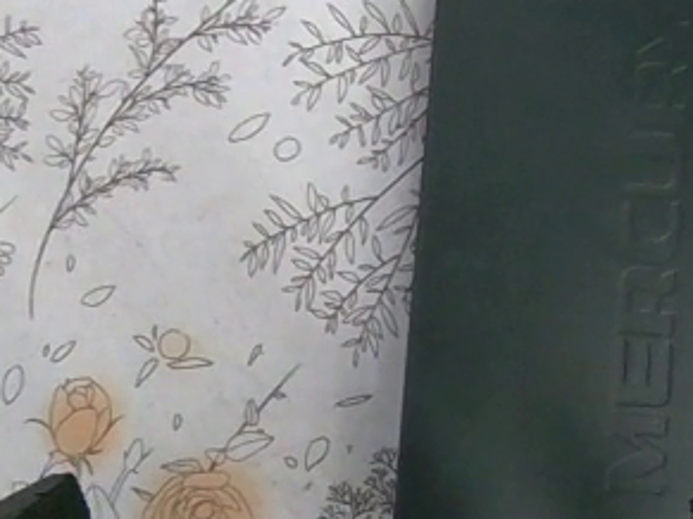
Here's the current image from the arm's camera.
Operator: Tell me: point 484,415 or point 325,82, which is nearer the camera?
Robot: Point 484,415 is nearer.
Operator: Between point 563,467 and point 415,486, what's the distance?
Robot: Looks like 3.1 centimetres.
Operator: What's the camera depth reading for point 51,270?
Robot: It's 26.2 centimetres away.
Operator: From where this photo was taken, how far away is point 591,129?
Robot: 21.8 centimetres.
